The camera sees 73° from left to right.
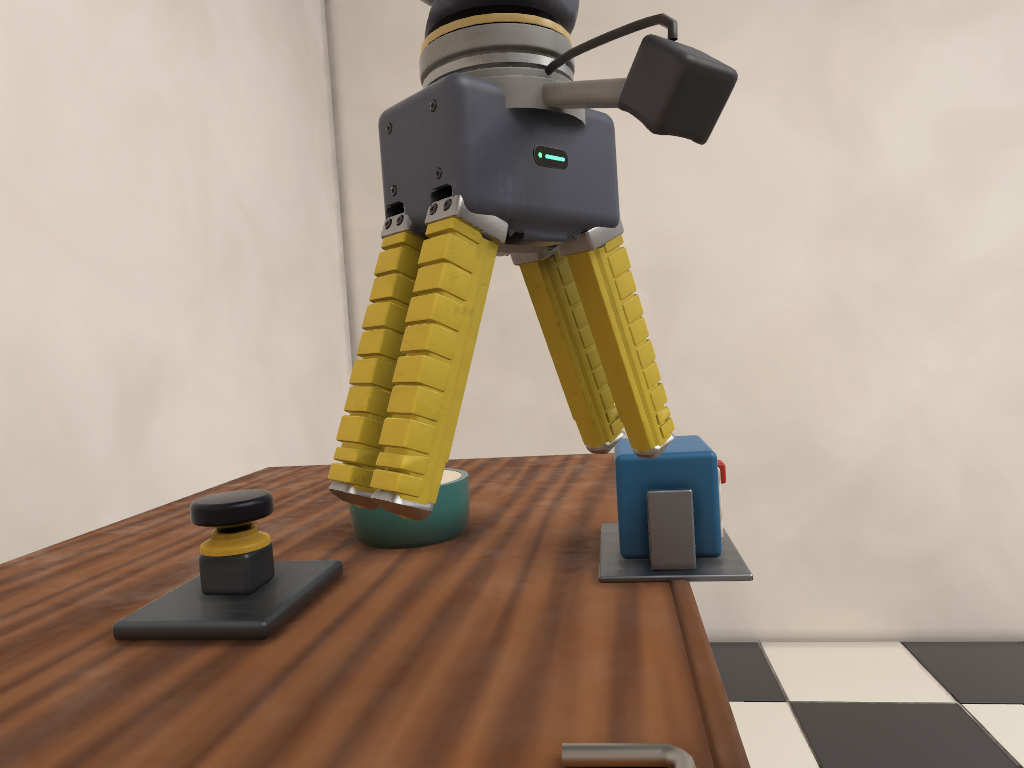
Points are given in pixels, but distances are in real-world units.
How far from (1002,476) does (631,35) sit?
1666 millimetres

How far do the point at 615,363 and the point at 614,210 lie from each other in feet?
0.22

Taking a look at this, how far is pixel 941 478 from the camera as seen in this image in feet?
6.53

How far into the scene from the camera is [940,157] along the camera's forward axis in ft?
6.37

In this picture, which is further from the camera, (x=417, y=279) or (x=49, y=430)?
(x=49, y=430)

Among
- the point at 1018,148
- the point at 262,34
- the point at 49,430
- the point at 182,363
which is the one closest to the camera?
the point at 49,430

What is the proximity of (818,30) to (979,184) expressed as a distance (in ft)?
2.06

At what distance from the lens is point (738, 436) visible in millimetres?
2064

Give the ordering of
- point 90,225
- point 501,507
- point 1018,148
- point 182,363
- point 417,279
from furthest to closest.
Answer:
point 1018,148
point 182,363
point 90,225
point 501,507
point 417,279

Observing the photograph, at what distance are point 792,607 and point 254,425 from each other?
162.0 cm

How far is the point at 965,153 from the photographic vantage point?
1932 mm

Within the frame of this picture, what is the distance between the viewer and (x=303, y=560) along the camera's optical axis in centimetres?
56.1

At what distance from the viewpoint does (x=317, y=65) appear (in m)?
2.08

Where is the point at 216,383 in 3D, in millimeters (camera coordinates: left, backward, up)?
(624, -1456, 1)

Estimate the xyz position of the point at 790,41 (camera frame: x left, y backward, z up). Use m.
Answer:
(-0.800, -1.979, 0.983)

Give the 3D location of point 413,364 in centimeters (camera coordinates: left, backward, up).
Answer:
(3.3, -23.4, 0.7)

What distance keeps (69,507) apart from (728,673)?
1654mm

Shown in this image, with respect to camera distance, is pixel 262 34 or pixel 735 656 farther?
pixel 735 656

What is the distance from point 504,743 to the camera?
28.1cm

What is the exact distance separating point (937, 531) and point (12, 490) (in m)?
2.21

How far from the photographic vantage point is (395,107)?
0.26 meters

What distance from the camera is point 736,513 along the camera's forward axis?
207.8cm

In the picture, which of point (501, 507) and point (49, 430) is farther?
point (49, 430)
